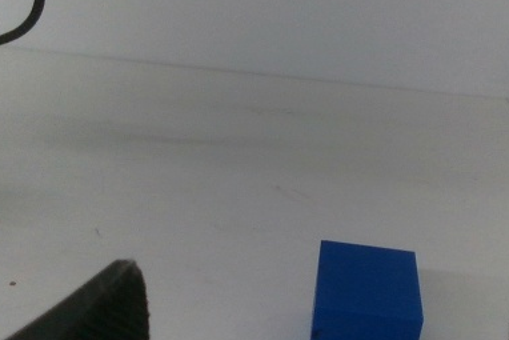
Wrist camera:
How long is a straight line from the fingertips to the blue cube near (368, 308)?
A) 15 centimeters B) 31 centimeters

A

